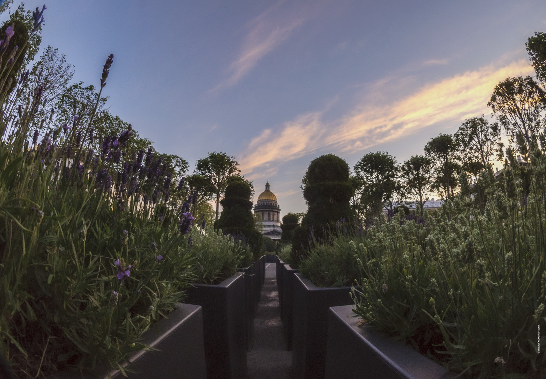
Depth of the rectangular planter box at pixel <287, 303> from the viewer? 10.0 ft
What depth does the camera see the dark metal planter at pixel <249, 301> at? 10.3 ft
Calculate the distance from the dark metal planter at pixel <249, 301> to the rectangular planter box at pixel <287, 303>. 1.2 ft
